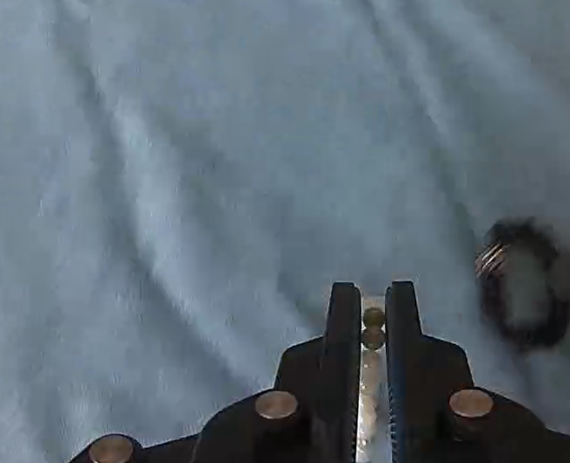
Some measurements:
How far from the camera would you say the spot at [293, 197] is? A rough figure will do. 21 cm.
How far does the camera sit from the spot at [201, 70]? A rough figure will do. 22 cm.
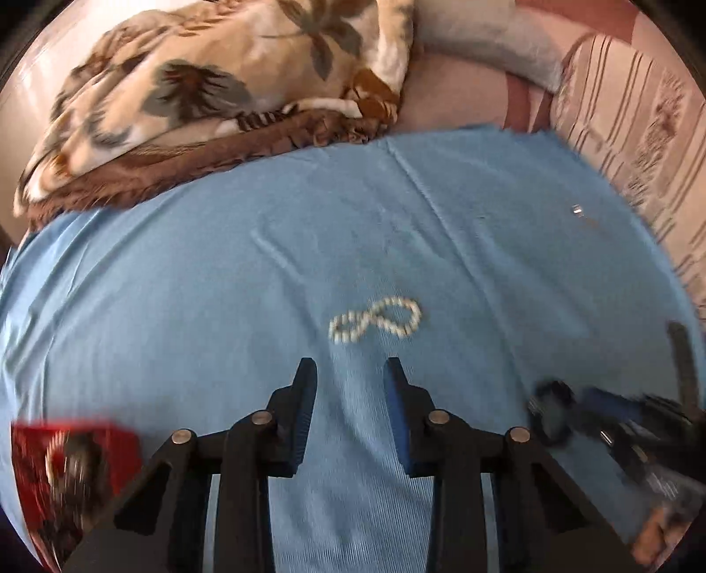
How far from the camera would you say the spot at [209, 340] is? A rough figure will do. 19 cm.
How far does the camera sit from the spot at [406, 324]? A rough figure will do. 20 cm.
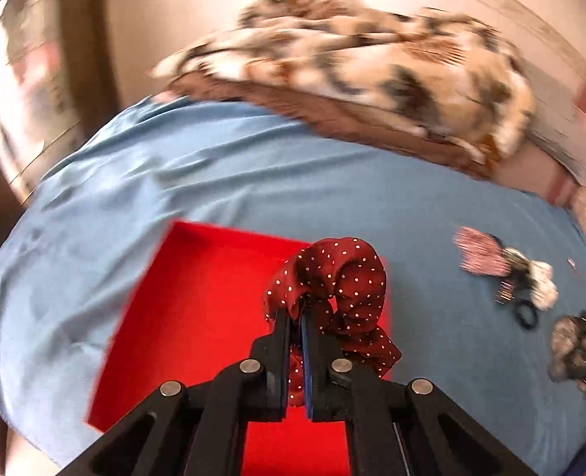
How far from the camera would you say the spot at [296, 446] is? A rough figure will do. 17 cm.
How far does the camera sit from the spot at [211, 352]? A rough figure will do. 22 cm.
